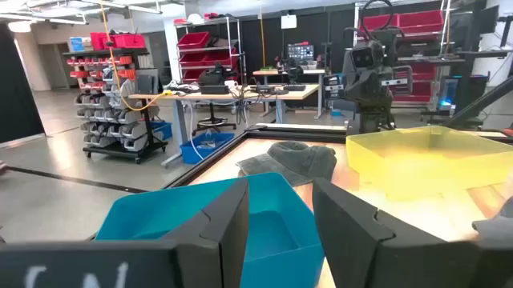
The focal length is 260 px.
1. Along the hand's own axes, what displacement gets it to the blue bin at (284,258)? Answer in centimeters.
right: 1.4 cm, then down: 12.9 cm, then forward: 9.9 cm
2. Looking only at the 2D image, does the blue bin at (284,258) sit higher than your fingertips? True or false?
false
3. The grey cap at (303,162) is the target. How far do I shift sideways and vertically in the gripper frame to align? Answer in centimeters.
right: 8.1 cm, then down: 16.1 cm
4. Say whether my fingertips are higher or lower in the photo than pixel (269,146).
lower
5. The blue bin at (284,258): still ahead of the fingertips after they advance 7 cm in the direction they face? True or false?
true
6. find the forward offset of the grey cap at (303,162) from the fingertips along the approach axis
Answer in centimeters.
40.2 cm
